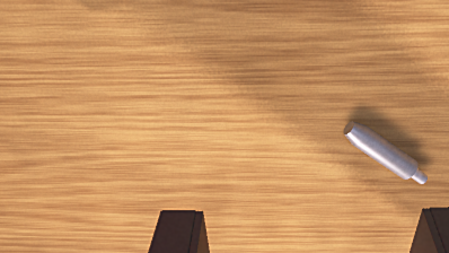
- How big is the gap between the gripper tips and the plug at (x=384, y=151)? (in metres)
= 0.09
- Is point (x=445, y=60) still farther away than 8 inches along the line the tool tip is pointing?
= no
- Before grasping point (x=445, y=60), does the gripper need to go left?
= no
